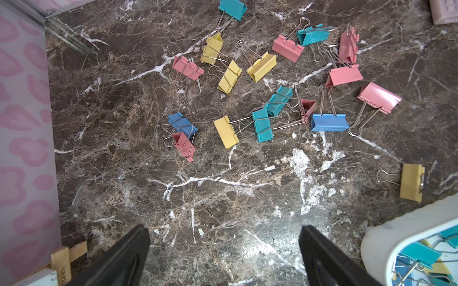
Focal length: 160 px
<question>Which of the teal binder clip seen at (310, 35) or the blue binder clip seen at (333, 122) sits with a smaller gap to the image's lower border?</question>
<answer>the blue binder clip</answer>
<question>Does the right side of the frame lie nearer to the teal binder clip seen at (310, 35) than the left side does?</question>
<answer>yes</answer>
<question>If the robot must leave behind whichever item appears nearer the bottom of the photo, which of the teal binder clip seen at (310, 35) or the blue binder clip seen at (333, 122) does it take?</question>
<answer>the teal binder clip</answer>
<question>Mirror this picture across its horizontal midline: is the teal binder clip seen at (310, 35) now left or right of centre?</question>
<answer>right</answer>
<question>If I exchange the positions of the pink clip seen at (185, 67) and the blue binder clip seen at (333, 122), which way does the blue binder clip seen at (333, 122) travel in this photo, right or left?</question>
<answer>left</answer>
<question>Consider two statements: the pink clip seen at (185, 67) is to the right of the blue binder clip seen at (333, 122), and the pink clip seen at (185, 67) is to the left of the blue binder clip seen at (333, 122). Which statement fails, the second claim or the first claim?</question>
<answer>the first claim</answer>
